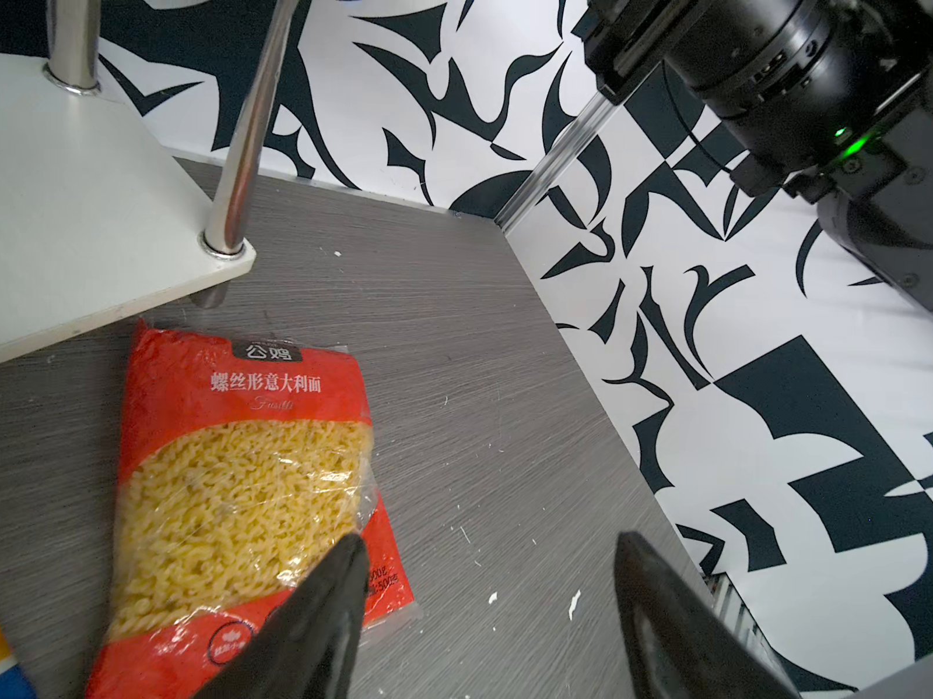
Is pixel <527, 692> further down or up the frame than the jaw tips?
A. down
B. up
A
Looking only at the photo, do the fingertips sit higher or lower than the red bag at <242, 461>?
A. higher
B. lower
B
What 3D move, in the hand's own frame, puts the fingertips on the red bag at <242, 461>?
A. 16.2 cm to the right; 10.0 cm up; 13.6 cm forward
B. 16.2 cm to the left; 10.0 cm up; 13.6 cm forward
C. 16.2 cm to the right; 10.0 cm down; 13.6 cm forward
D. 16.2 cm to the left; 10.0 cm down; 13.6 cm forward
D
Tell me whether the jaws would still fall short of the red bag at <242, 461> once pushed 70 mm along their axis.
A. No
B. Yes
B
